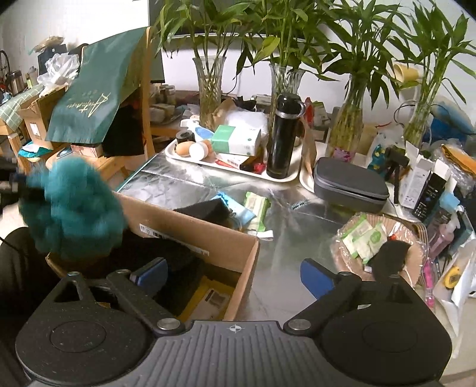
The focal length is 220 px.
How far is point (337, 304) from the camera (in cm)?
6.4
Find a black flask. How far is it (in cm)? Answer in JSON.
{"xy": [290, 106], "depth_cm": 47.6}
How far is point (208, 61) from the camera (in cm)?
60.0
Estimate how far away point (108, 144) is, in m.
0.732
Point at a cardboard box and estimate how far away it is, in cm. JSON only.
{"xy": [230, 251], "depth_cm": 30.7}
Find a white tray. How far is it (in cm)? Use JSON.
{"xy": [208, 161], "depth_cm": 66.8}
